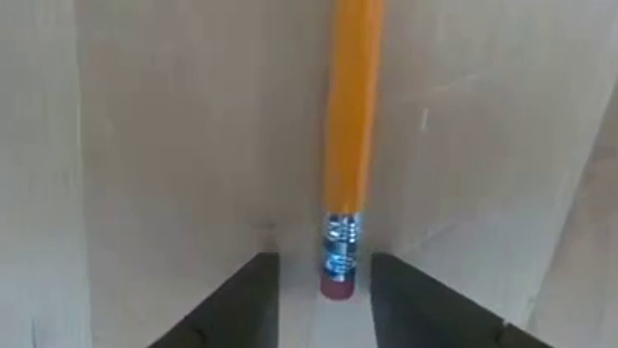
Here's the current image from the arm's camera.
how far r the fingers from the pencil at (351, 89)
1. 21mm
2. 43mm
2
